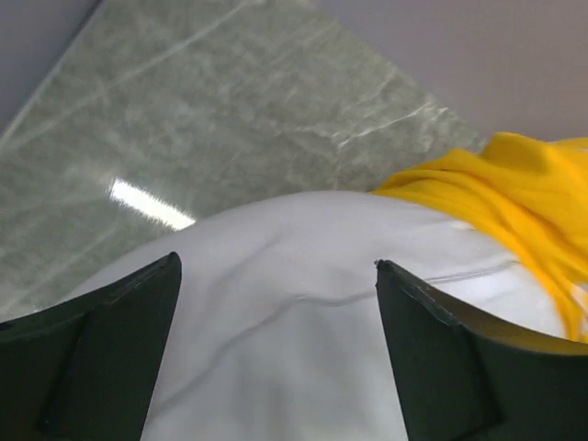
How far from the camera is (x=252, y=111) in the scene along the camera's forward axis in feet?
1.477

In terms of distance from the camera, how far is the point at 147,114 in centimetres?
40.8

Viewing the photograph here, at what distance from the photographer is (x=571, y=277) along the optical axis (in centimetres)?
24.4

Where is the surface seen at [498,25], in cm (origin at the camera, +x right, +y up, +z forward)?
(23.7, 22.7, 40.9)

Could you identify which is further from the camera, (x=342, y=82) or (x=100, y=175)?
(x=342, y=82)

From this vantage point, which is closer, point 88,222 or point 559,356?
point 559,356

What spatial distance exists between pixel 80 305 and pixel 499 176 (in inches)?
10.86

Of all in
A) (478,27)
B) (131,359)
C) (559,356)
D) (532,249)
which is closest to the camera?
(559,356)

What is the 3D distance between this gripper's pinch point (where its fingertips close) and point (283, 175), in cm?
31.9

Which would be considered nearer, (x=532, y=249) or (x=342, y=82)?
(x=532, y=249)

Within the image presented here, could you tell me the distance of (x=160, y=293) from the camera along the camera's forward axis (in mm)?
127

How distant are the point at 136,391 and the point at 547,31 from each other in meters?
0.506

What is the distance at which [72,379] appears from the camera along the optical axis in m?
0.078

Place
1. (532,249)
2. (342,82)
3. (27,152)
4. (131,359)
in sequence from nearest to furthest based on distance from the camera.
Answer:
1. (131,359)
2. (532,249)
3. (27,152)
4. (342,82)

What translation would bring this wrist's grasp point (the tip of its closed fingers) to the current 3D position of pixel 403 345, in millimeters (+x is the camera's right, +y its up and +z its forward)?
(42, -22, -34)

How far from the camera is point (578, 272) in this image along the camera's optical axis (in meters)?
0.241

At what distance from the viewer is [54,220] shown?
0.371 m

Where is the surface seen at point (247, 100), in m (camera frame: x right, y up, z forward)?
(-0.056, 0.153, 0.449)

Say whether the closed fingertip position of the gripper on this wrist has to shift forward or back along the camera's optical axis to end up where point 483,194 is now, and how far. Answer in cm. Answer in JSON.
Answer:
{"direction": "forward", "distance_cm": 11.5}

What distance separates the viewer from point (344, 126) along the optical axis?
1.618 feet

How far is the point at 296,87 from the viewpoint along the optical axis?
47.2cm

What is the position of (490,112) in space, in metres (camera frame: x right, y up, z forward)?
(0.295, 0.165, 0.532)

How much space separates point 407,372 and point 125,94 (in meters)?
0.413

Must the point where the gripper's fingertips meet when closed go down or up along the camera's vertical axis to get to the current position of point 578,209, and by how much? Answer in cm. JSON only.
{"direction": "up", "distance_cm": 2.7}

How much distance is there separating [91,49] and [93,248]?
0.220 m

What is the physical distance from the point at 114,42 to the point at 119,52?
1.2 centimetres

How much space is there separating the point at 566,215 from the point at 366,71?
0.351 metres
